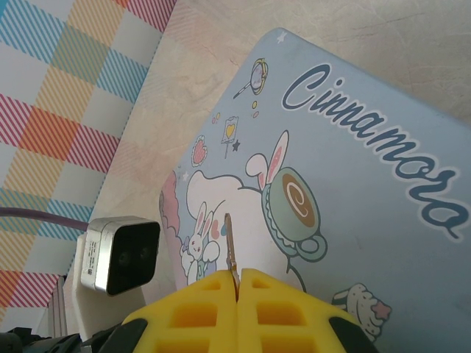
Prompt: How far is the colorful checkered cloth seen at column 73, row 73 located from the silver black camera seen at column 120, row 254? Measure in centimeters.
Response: 55.9 centimeters

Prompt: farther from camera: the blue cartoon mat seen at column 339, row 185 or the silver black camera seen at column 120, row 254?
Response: the silver black camera

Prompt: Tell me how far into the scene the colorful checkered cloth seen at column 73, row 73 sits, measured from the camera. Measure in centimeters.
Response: 59.1 centimeters

